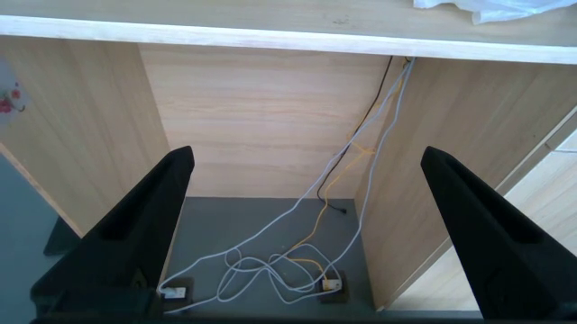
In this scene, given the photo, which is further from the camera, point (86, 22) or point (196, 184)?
point (196, 184)

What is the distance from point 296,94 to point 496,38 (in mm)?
679

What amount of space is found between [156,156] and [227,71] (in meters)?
0.352

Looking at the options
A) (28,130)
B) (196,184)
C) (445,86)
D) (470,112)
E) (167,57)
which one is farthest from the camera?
(196,184)

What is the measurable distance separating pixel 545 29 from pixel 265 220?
1.075 meters

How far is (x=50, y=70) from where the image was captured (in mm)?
500

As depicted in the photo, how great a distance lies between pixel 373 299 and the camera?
1100 millimetres

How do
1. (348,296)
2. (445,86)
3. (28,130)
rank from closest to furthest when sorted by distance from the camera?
(28,130) → (445,86) → (348,296)

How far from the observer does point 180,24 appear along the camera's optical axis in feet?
0.880

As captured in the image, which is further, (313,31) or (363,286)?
(363,286)

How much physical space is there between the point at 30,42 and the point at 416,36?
1.793 feet

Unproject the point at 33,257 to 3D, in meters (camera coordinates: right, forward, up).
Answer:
(-0.902, 1.078, -0.319)

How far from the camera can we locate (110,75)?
2.249 ft

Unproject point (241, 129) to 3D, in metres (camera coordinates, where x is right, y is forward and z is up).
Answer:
(-0.166, 1.035, 0.128)

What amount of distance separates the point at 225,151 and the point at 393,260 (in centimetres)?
67.4

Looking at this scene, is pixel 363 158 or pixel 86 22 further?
pixel 363 158

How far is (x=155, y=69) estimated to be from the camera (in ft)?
2.838

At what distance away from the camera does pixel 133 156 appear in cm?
80.5

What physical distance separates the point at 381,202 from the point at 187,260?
73.4 cm

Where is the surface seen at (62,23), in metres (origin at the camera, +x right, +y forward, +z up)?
(-0.194, 0.261, 0.122)

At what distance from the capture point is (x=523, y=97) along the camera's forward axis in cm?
50.7

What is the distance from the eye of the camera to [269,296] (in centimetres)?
108.2

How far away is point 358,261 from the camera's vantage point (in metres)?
1.179
